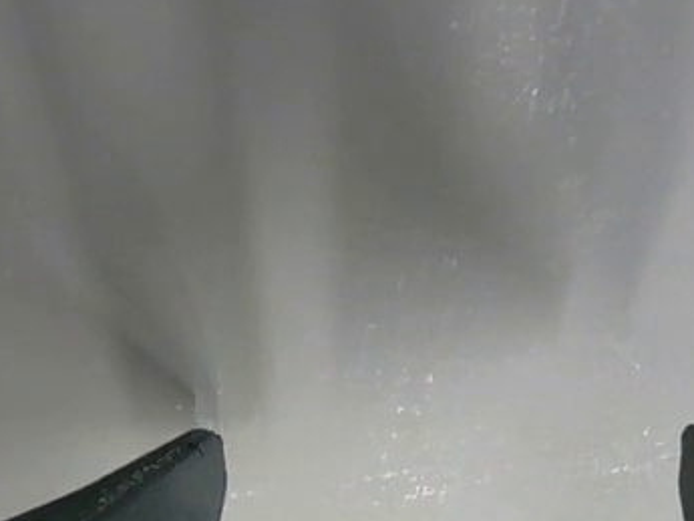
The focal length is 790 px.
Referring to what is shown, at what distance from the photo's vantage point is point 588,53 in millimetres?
134

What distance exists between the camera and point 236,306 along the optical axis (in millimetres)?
147

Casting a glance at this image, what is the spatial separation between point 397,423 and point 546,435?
0.039m

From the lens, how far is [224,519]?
17.7 centimetres

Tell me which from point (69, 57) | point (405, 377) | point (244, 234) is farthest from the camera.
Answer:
point (405, 377)

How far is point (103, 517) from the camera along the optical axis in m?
0.102

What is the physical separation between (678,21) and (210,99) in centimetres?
8.0

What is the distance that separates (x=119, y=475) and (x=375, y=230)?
0.197ft

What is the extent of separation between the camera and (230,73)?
0.412ft

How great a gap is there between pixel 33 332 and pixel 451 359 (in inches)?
3.14

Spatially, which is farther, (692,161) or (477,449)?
(477,449)

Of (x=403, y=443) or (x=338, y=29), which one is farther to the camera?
(x=403, y=443)

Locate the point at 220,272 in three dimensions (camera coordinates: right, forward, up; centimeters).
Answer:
(-2.2, 14.3, -0.3)

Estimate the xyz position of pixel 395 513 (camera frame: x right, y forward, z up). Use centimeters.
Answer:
(1.2, 18.7, -6.2)

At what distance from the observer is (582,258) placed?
0.157 meters

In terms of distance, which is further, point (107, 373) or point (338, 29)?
point (107, 373)

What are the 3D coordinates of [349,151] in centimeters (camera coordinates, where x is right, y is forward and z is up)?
(0.1, 13.6, 1.8)

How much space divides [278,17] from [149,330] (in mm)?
60

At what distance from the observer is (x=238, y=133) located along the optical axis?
131mm

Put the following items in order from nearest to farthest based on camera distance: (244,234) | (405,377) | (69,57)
1. (69,57)
2. (244,234)
3. (405,377)

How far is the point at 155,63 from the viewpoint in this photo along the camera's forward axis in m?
0.123

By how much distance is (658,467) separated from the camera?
20.0cm

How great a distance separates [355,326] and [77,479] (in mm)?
64
